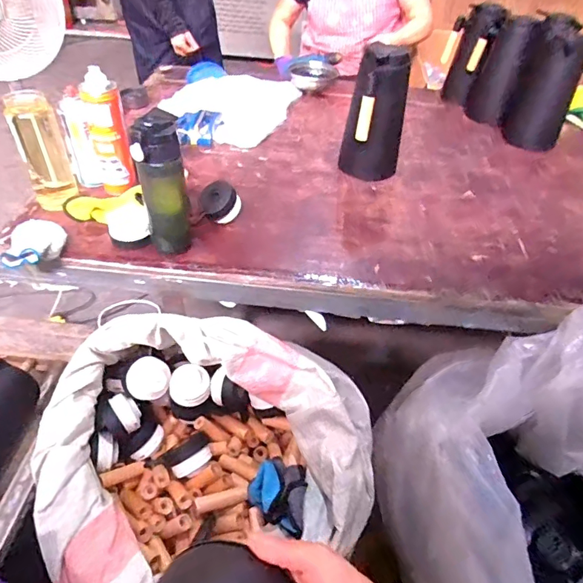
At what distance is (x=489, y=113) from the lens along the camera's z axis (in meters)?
1.224

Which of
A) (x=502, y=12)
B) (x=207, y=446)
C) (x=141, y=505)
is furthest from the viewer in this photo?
(x=502, y=12)

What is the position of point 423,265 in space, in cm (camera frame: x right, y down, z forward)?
(22.8, -4.5, 78.5)

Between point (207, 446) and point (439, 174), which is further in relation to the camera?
point (439, 174)

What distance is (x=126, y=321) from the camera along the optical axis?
28.62 inches

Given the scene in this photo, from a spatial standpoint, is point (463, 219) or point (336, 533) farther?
point (463, 219)

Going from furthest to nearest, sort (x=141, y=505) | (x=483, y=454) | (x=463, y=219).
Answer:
(x=463, y=219) > (x=141, y=505) > (x=483, y=454)

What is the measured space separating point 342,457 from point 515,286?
16.44 inches

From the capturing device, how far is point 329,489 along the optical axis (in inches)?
25.41

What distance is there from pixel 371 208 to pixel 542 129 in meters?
0.599

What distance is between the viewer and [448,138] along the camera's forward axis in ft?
3.750

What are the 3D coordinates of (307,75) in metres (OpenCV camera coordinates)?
(0.048, -0.647, 1.360)

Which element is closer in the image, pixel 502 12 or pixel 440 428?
pixel 440 428

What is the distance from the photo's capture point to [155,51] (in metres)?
1.671

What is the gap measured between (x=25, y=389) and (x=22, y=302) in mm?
1048

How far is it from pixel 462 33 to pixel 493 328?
92.1 cm

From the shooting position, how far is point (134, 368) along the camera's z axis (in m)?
0.741

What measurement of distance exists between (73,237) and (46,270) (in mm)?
76

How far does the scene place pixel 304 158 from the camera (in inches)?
41.68

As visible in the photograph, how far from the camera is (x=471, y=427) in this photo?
2.048 feet

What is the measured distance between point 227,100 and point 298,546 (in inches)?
44.48

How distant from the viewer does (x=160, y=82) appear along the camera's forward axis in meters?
1.313

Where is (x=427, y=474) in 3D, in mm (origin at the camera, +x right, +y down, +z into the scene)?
(213, 286, 711)
